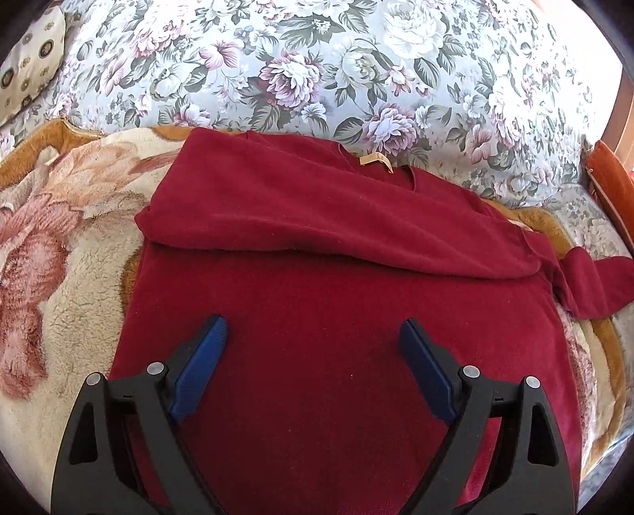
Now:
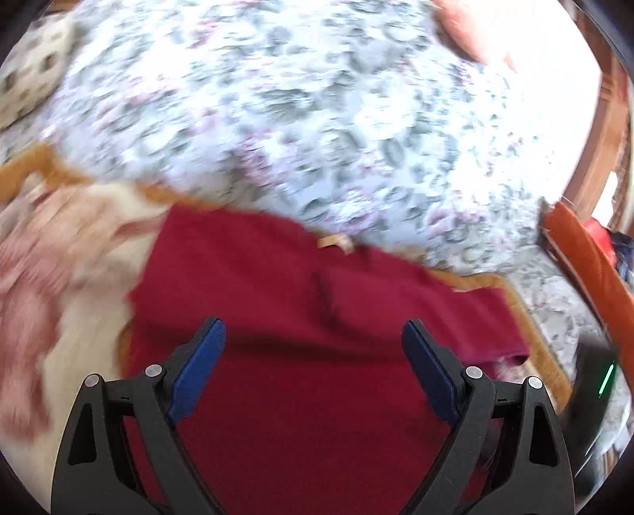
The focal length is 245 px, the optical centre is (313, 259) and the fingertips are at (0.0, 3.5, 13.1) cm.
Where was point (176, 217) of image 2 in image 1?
[197, 141]
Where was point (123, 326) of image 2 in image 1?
[133, 253]
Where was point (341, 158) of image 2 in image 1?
[371, 76]
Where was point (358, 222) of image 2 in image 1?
[399, 141]
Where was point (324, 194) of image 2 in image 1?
[358, 113]
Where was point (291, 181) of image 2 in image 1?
[321, 101]
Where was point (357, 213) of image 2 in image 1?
[396, 131]
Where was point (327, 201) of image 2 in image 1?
[362, 119]
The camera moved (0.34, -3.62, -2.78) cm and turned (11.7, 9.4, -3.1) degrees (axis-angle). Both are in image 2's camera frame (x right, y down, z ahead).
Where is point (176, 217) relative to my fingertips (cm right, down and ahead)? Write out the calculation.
Match in image 1: (197, 141)
Lens distortion: too large to triangulate
Depth ≈ 22.9 cm
Right of the camera ≈ -14.6 cm
Down from the camera ≈ -4.5 cm
Offset = (right, down, depth) - fingertips = (-14.6, -4.5, 22.9) - (0.0, 3.5, 13.1) = (-14.6, -8.0, 9.8) cm
Would the fingertips close on that exact spot? no
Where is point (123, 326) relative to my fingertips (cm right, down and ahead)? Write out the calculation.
Match in image 1: (133, 253)
Lens distortion: too large to triangulate
Depth ≈ 13.0 cm
Right of the camera ≈ -13.5 cm
Down from the camera ≈ 4.8 cm
Offset = (right, down, depth) - fingertips = (-13.5, 4.8, 13.0) - (0.0, 3.5, 13.1) = (-13.5, 1.3, -0.1) cm
Would the fingertips close on that exact spot? no
